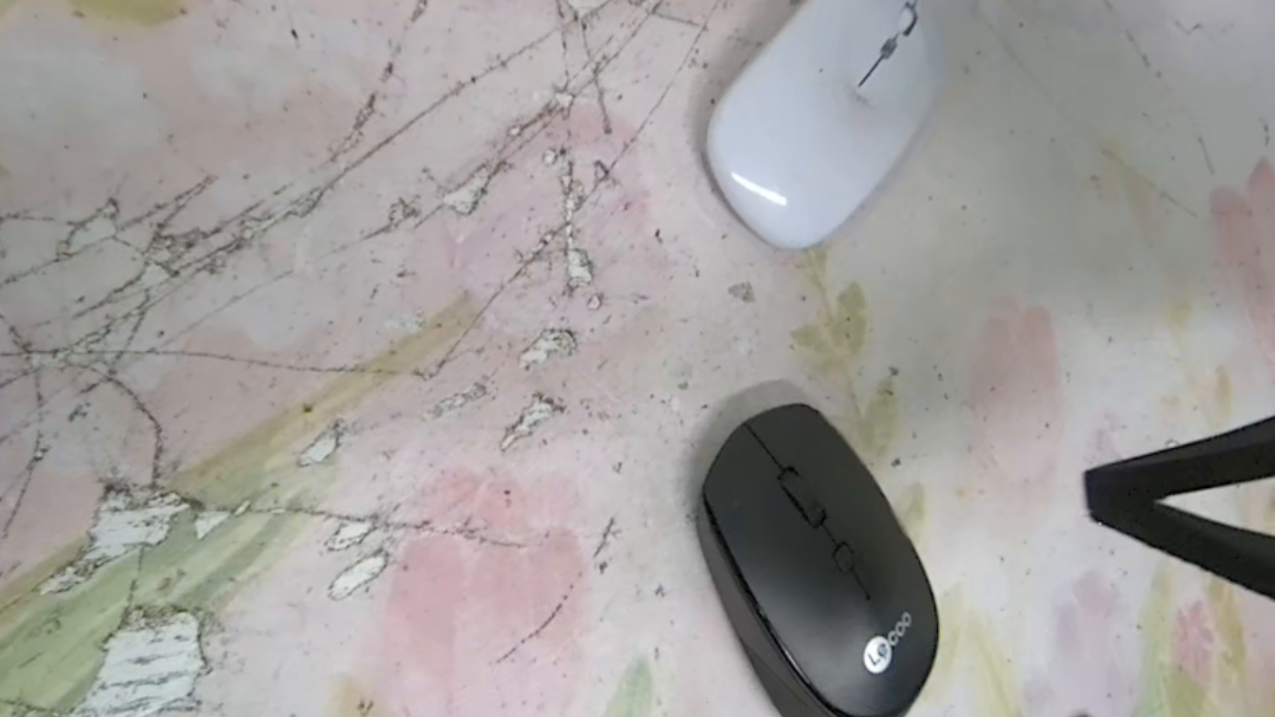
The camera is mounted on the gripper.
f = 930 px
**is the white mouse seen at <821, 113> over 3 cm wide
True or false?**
true

